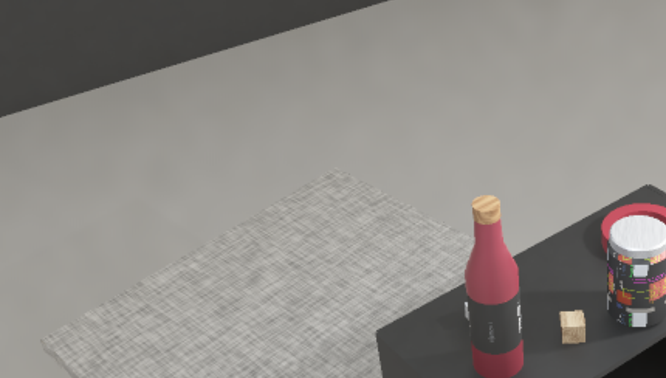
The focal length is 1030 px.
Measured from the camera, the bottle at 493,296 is 1.12 m away.
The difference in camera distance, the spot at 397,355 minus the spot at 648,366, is -0.28 m.
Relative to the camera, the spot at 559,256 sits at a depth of 1.36 m.
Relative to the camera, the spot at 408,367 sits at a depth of 1.24 m.
